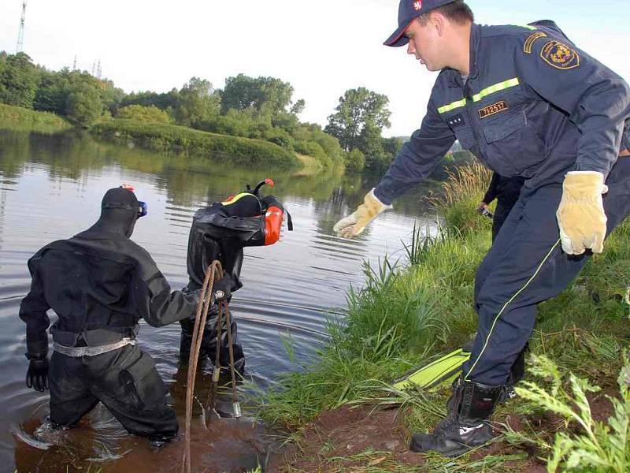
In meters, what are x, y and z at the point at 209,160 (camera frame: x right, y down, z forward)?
(-6.81, -4.92, 35.81)

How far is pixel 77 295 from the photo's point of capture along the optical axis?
3.16 meters

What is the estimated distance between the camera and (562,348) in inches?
146

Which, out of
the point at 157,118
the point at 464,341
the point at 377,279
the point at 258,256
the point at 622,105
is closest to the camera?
the point at 622,105

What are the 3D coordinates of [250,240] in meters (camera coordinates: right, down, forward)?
(-0.53, 0.04, 4.52)

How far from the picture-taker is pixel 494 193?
651 cm

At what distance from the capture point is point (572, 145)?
2.58 m

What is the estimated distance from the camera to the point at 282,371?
4844 mm

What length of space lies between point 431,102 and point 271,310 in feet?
13.2

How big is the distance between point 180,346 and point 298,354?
3.76ft

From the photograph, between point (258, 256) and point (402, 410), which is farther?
point (258, 256)

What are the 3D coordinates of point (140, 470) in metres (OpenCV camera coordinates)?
(-1.03, 1.37, 3.25)

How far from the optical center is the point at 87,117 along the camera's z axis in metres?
53.7

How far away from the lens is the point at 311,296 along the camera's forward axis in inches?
295

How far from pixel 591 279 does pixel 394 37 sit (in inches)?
146

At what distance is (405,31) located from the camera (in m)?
2.73

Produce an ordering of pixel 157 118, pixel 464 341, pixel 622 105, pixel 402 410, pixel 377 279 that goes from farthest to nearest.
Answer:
pixel 157 118, pixel 377 279, pixel 464 341, pixel 402 410, pixel 622 105

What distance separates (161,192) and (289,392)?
475 inches

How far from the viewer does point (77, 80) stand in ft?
201

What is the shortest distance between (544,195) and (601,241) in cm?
42

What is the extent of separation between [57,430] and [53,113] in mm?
55542

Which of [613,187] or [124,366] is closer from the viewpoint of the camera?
[613,187]

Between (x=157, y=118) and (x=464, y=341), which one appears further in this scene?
(x=157, y=118)
